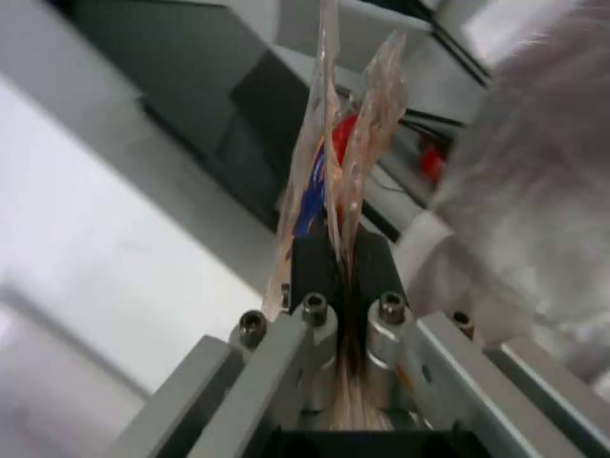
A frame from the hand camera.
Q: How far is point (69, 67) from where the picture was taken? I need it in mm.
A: 837 millimeters
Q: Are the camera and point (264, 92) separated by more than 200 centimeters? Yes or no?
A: No
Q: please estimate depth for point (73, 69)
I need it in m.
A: 0.842 meters
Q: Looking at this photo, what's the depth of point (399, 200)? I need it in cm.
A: 195.7 centimeters
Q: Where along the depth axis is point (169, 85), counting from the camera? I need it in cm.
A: 72.0 centimeters
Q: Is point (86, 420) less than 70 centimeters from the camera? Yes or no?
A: No
